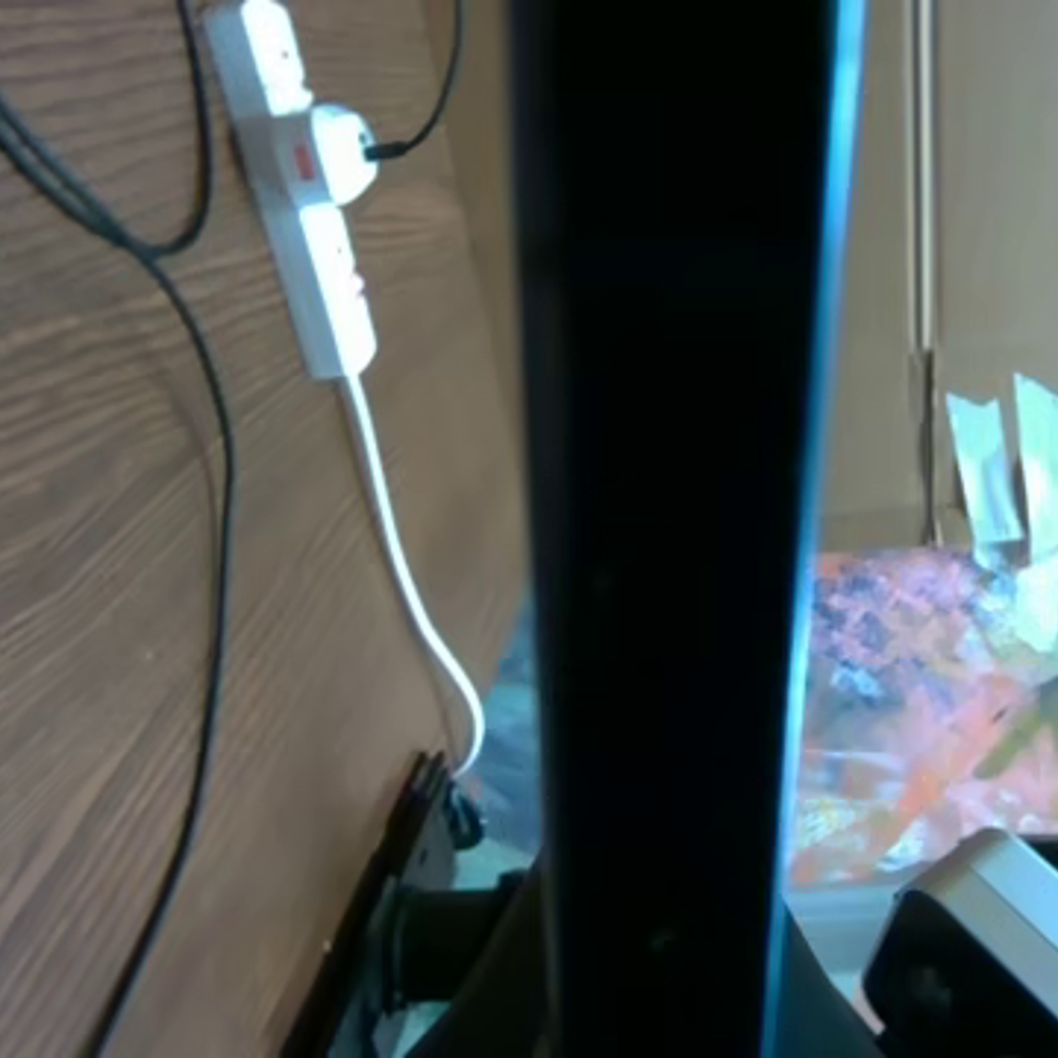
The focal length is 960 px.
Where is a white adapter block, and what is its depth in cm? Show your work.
Position in the image: (301, 142)
Endpoints: (257, 199), (376, 164)
Size in the image = √((376 - 257)² + (199 - 164)²) = 124 px
Actual size ≈ 6.7 cm
Depth = focal length × actual size / size in the image = 960 × 6.7 / 124 = 51.9 cm
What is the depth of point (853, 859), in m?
1.26
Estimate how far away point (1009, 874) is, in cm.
16.8
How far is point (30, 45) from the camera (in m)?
0.37
